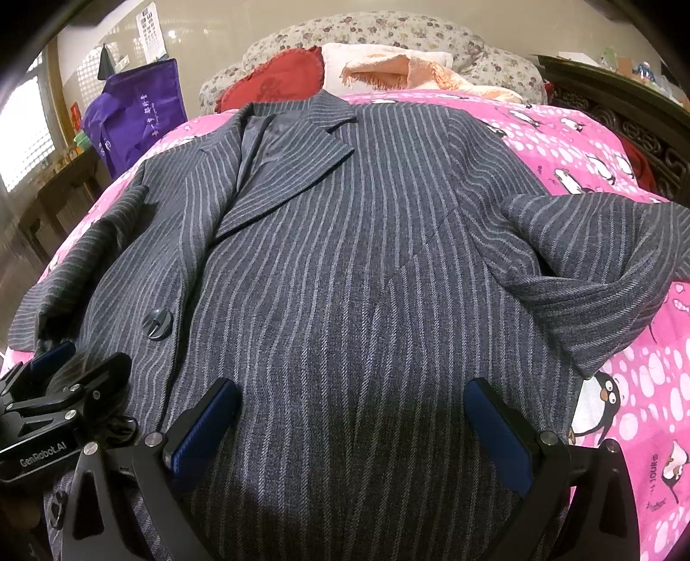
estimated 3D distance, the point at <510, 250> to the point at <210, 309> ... 16 cm.
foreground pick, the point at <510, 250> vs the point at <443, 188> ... The point at <510, 250>.
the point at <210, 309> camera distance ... 13 cm.
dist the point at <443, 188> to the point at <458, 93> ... 33 cm.
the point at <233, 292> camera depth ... 13 cm.
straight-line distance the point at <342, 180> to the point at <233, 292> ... 12 cm.
